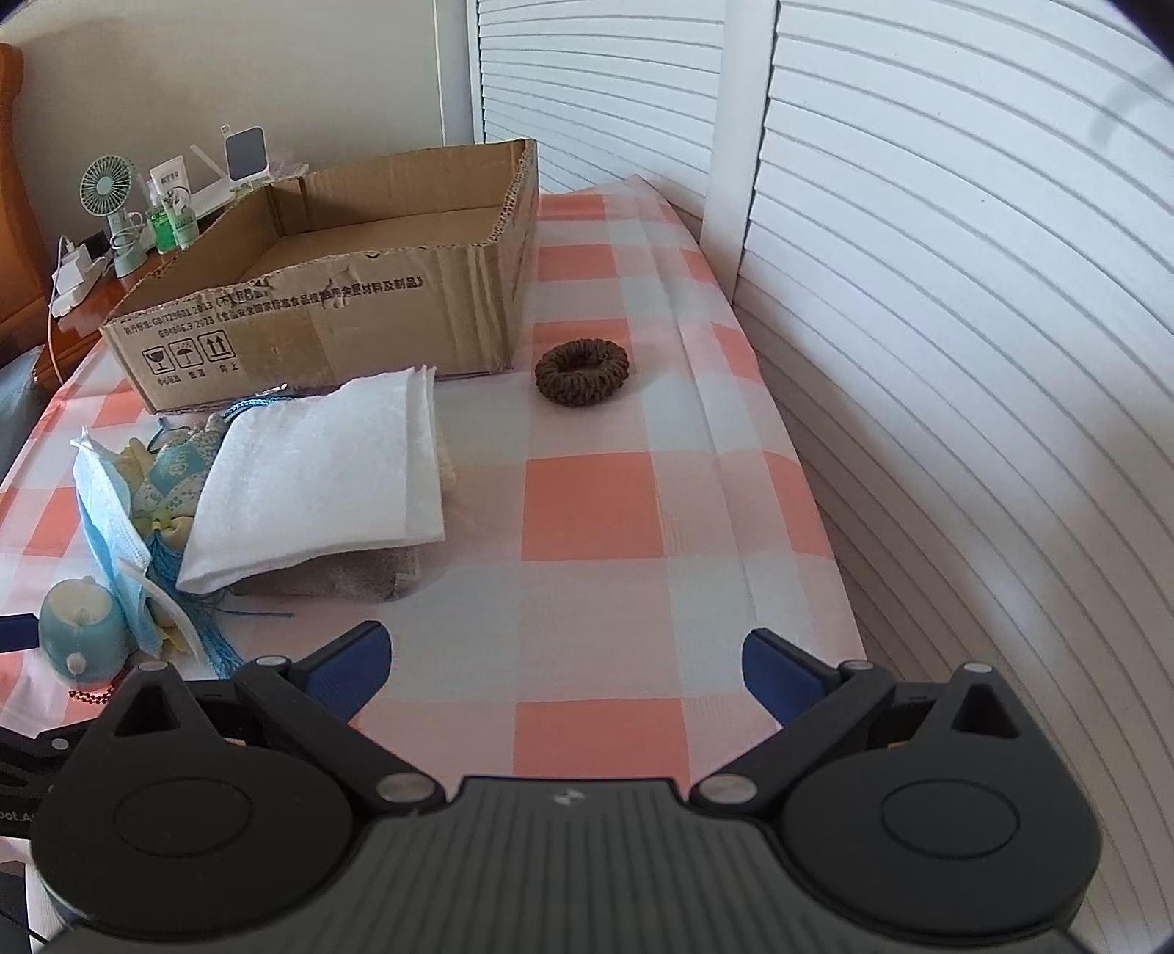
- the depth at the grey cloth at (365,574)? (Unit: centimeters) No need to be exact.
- Approximately 20 cm
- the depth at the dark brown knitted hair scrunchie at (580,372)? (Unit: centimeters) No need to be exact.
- Approximately 26 cm
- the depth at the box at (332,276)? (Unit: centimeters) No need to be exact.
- Approximately 23 cm
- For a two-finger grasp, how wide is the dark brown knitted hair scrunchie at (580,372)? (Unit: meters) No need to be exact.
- Approximately 0.05 m
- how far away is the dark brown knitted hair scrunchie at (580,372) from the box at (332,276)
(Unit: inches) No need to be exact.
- Approximately 5 in
